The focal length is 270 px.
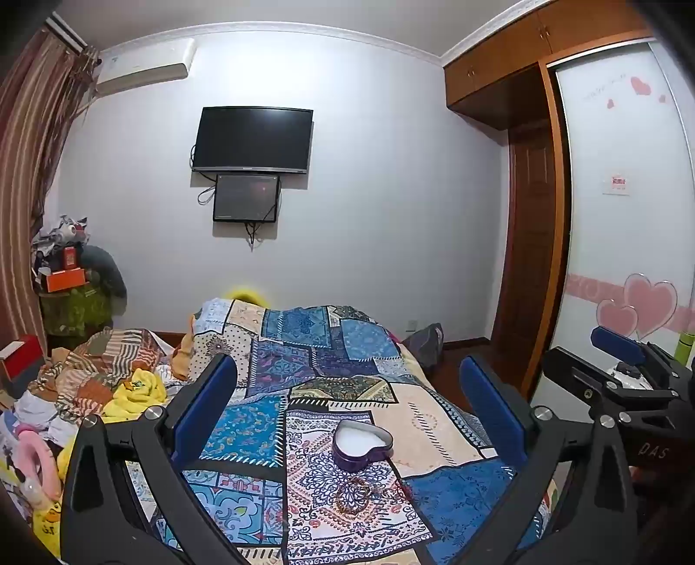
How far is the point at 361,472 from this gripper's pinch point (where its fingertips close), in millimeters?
326

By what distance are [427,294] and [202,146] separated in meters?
1.89

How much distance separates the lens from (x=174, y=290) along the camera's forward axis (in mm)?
1483

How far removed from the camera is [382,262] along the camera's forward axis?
72.29 inches

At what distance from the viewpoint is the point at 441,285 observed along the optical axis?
6.599ft

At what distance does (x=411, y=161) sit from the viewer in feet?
5.73

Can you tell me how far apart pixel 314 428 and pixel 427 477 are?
0.22 meters

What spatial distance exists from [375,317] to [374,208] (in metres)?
0.77

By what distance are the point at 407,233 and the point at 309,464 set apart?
169.3 centimetres

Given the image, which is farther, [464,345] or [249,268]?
[464,345]

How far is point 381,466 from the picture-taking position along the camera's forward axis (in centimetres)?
34.3

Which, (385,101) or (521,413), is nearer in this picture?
(521,413)

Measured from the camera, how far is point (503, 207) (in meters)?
2.02

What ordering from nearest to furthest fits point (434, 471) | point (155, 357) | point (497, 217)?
point (434, 471)
point (155, 357)
point (497, 217)

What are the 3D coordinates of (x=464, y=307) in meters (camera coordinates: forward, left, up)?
(2.129, -0.999, -0.234)

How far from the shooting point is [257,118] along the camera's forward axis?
1.36m

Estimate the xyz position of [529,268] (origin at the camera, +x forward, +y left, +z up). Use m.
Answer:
(1.753, -1.429, 0.089)

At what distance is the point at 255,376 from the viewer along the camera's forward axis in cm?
70.5

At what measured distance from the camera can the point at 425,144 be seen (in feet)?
5.74

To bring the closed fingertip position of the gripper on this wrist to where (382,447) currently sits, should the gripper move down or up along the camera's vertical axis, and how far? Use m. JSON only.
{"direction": "down", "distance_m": 0.227}

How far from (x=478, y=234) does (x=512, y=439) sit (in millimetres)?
2253

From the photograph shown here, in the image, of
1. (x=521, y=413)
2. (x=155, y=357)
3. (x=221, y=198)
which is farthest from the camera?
(x=221, y=198)

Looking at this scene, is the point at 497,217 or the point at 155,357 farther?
the point at 497,217

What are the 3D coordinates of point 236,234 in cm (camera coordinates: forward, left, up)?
(154.1, 69.4, 28.6)

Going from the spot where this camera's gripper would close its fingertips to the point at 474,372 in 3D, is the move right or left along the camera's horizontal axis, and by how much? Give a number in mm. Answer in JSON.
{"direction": "right", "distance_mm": 52}

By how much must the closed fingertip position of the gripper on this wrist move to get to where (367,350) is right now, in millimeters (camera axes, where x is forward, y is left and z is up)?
(804, -68, -217)

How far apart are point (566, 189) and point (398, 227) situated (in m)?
1.15
